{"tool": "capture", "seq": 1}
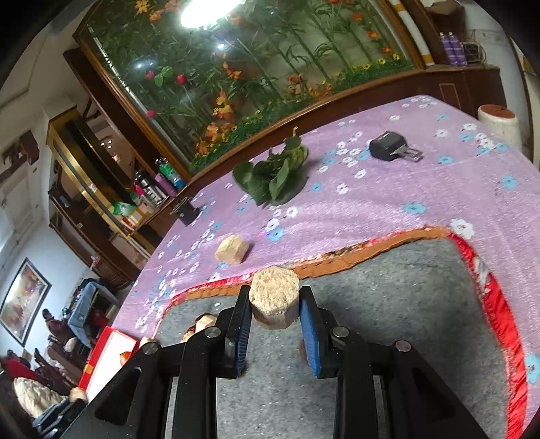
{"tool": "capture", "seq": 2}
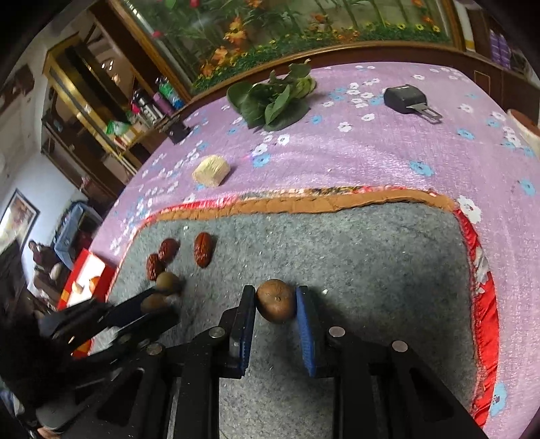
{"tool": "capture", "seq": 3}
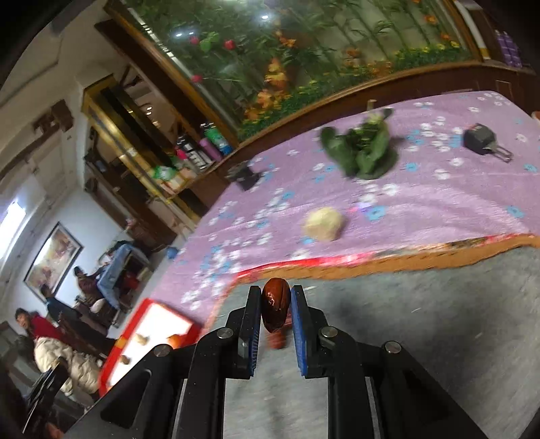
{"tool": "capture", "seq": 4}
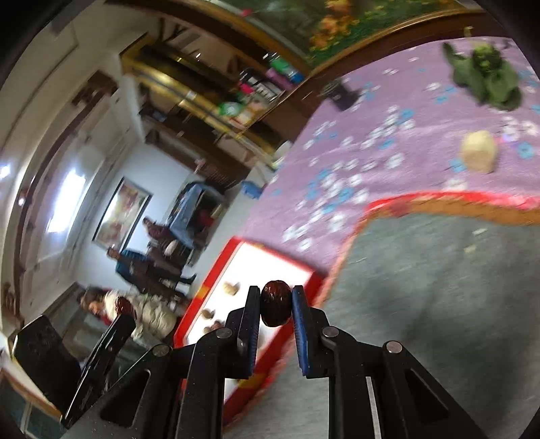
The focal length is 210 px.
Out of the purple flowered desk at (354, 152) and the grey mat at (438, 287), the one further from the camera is the purple flowered desk.
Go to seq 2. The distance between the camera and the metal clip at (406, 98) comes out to 16.9 cm.
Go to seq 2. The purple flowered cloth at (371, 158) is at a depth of 16.8 cm.
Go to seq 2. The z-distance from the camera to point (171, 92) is 110.1 cm.
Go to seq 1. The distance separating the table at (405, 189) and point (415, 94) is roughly 115.6 cm.
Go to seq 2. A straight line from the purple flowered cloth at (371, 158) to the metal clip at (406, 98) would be 12.2 cm long.
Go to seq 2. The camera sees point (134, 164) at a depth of 179.9 cm.
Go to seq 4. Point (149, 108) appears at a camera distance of 273.5 cm.
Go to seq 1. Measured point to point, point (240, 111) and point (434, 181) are 129.2 cm apart.
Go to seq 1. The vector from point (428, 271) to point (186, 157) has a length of 167.6 cm.
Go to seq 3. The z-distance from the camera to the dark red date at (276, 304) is 11.4 cm.
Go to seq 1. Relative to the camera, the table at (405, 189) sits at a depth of 19.7 cm.
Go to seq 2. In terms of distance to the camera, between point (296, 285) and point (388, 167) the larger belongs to point (388, 167).
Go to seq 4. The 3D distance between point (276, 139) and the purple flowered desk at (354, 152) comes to 207.0 cm.
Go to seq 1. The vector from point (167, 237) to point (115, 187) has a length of 191.2 cm.
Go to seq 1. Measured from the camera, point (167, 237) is 61.4 cm away.
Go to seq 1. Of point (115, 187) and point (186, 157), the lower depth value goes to point (186, 157).
